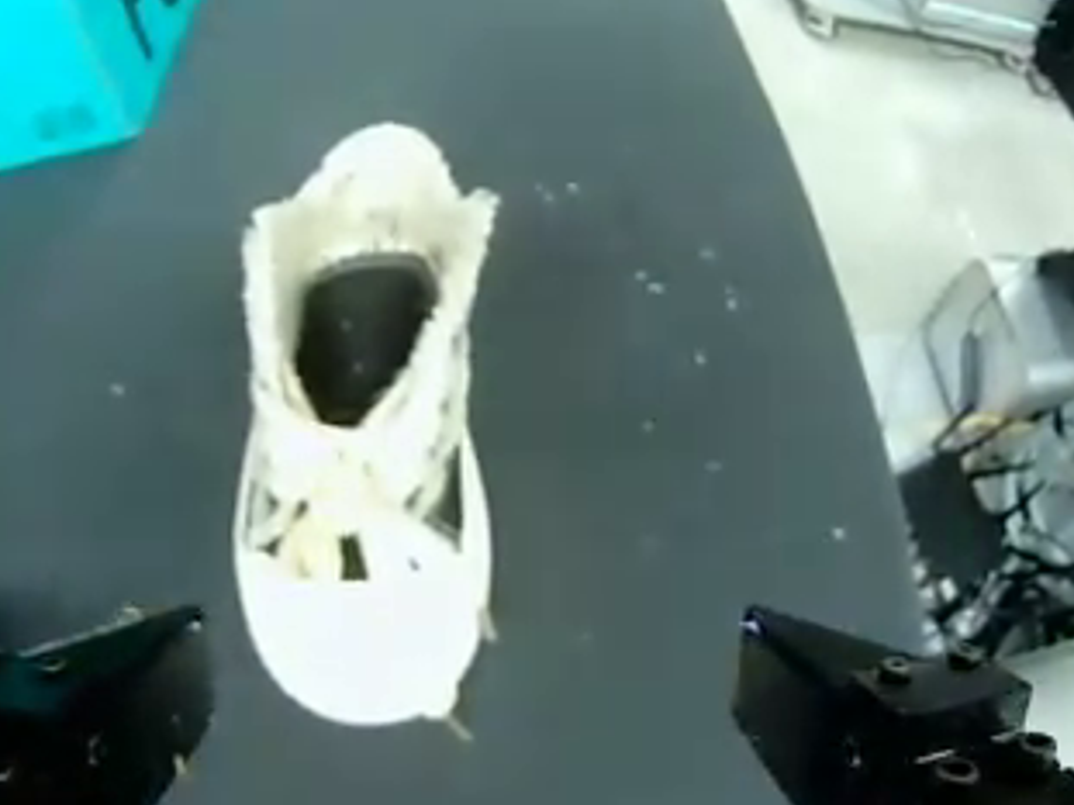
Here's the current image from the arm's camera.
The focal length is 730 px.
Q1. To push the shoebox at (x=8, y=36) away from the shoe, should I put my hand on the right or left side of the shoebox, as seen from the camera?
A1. Right

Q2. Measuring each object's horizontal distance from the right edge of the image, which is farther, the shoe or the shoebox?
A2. The shoebox

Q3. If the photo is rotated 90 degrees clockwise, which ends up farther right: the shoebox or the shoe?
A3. The shoebox

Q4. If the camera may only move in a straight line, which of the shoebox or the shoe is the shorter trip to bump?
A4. The shoe

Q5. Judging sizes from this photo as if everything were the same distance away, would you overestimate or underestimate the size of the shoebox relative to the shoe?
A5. Underestimate

